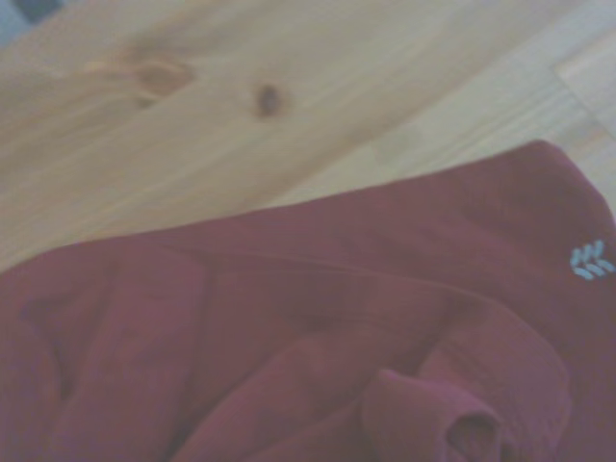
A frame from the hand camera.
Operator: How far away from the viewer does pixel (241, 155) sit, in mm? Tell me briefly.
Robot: Maybe 280mm.
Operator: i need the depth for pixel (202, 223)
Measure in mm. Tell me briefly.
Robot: About 269mm from the camera.
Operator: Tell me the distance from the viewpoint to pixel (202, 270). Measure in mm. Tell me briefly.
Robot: It's 262mm away.
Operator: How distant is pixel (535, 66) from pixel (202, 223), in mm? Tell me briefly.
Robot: It comes to 167mm.
